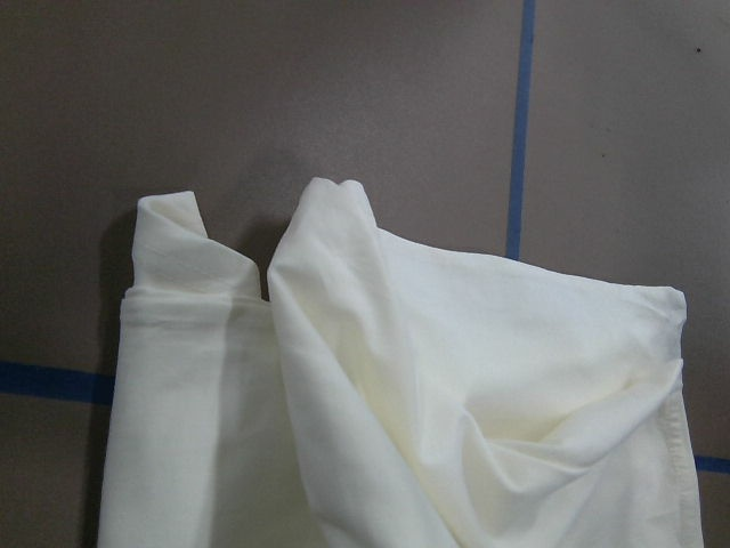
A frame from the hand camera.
Operator: Let me know the depth of the surface at (495, 86).
Robot: approximately 12.0 inches
Operator: In this picture, how far from the camera is the surface at (690, 282)?
Robot: approximately 14.8 inches
Operator: What's the additional depth of the surface at (647, 27) compared with the surface at (572, 362)?
Robot: approximately 4.5 inches
Operator: Please report the distance between the lens and the surface at (627, 240).
Robot: approximately 13.6 inches
